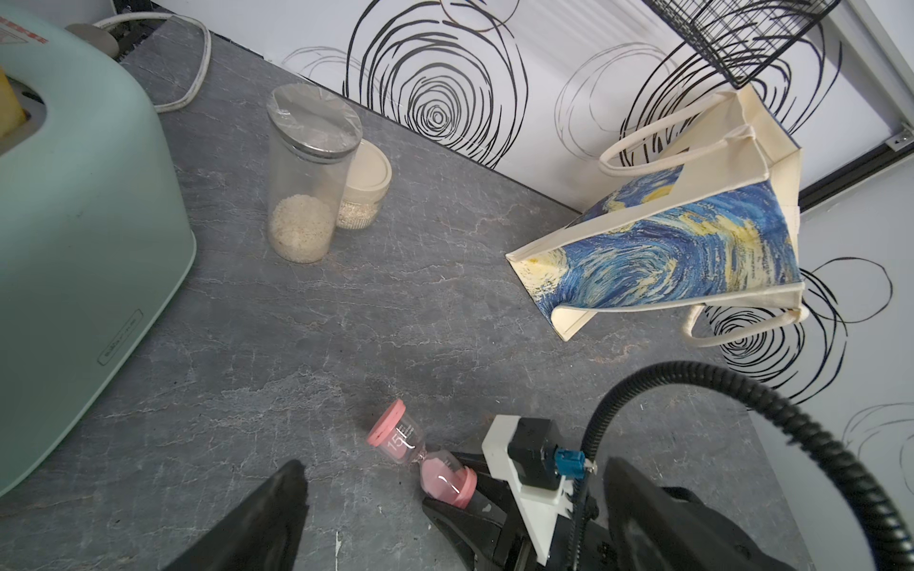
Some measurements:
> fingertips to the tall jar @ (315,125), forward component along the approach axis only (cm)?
20.9 centimetres
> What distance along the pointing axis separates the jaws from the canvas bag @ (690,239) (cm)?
29.5 centimetres
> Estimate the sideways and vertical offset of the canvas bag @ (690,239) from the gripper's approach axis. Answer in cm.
right: 27.7 centimetres and down: 3.2 centimetres
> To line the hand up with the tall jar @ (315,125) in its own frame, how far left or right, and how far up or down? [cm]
left: 10.6 centimetres and up: 8.2 centimetres
